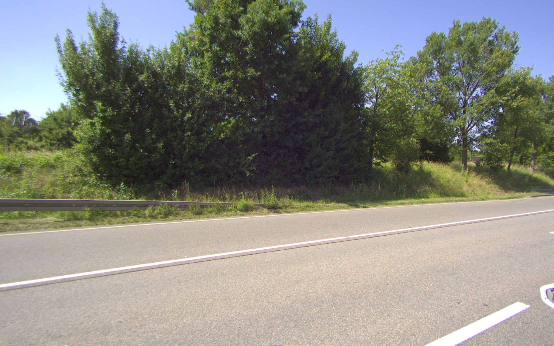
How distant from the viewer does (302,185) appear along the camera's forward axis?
16.0 m

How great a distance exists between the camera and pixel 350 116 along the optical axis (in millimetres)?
17921

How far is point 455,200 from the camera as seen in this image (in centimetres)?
1613

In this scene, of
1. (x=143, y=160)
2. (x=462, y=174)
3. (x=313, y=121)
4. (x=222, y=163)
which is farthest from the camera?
(x=462, y=174)

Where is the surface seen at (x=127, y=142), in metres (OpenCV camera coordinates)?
(-6.12, -1.26, 11.51)

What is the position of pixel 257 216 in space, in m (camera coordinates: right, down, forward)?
(-0.71, 1.32, 9.38)

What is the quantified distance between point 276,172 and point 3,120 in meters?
46.1

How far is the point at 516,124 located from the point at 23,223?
44.3m

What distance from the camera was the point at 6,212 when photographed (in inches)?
338

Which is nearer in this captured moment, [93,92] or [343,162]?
[93,92]

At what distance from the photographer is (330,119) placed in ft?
53.0

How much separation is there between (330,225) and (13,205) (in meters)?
8.29

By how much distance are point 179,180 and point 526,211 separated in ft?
49.1

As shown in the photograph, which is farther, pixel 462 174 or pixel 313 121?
pixel 462 174

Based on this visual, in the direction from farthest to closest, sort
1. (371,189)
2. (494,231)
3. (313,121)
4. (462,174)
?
1. (462,174)
2. (371,189)
3. (313,121)
4. (494,231)

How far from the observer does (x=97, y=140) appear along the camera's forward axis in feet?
37.7

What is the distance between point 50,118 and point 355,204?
48.0 meters

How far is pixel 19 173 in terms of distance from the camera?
34.5 ft

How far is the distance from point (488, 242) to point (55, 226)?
10476 mm

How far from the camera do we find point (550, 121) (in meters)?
35.1

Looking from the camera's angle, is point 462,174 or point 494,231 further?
point 462,174

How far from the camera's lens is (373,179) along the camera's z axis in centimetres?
1954

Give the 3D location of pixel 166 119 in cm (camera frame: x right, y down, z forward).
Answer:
(-493, -232, 1240)
